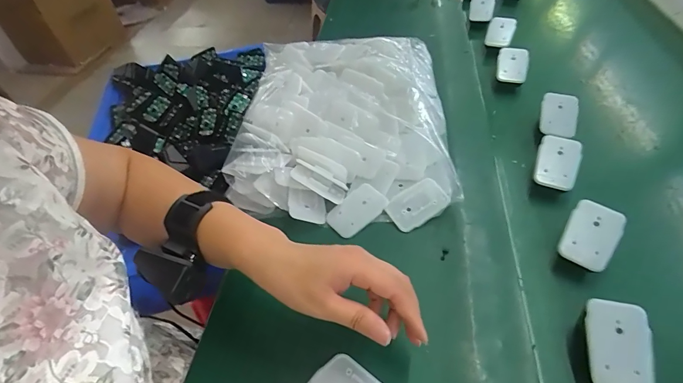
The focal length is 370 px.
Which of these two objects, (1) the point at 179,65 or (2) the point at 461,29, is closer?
(2) the point at 461,29

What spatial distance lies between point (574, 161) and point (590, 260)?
12.0 centimetres

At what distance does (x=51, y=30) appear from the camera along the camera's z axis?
1748mm

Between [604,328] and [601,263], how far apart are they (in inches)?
3.03

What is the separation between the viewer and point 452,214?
412 mm

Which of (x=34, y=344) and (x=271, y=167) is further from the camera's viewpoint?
(x=271, y=167)

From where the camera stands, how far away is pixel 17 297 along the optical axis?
183mm

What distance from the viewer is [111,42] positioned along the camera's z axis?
1869 millimetres

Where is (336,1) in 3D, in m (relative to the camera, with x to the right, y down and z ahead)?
(-0.015, -0.661, 1.272)

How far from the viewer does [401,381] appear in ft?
1.041

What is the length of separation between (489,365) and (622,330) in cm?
10.6

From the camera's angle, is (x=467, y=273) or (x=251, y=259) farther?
(x=467, y=273)

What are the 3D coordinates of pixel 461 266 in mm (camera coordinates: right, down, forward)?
(120, 74, 367)

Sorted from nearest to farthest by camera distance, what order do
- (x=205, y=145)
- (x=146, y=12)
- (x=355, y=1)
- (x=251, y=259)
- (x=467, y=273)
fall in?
(x=251, y=259)
(x=467, y=273)
(x=205, y=145)
(x=355, y=1)
(x=146, y=12)

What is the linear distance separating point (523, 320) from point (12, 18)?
7.506 feet

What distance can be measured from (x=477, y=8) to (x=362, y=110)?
1.432 ft

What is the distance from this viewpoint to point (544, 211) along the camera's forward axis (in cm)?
41.5

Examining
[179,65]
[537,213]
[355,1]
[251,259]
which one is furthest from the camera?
[355,1]

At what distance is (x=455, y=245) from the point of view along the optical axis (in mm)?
390

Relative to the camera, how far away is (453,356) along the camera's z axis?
1.039 ft

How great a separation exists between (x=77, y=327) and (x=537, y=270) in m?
0.385

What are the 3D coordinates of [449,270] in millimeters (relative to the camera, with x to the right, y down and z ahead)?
(109, 79, 369)

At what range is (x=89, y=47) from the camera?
1.835m
